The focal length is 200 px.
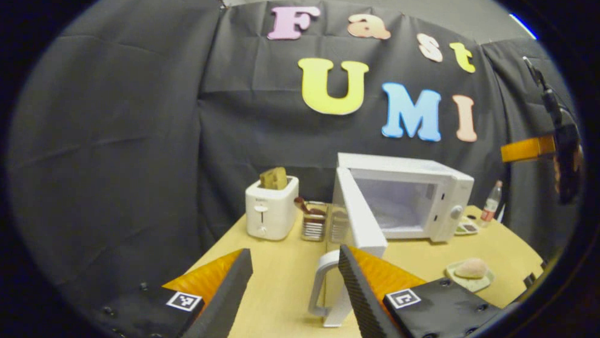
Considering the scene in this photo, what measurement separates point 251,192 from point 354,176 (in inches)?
12.08

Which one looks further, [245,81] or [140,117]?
[245,81]

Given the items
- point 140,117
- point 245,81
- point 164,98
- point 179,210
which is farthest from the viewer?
point 245,81

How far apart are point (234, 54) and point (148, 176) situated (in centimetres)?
79.8

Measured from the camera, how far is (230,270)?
0.10 meters

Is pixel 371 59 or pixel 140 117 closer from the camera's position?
pixel 140 117

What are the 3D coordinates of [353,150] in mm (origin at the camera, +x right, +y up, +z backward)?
(256, 99, -905)

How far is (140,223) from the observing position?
514mm

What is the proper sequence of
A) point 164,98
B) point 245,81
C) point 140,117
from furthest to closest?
point 245,81
point 164,98
point 140,117

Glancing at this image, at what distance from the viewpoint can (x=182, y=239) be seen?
29.00 inches

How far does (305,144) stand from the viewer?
2.947 feet

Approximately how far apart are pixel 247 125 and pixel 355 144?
530mm

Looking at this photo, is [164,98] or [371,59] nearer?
[164,98]

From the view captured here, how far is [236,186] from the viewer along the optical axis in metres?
0.96

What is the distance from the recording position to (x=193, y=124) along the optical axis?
31.97 inches

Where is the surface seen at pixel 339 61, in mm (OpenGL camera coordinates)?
(208, 625, -840)

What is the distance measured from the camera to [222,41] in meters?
0.79

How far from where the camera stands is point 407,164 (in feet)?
2.02

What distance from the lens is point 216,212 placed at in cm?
98.4

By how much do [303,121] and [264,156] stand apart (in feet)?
0.87

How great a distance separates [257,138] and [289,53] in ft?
1.76

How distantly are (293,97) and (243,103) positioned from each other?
0.24m

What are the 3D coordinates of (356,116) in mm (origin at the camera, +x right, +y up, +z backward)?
(275, 288, -875)
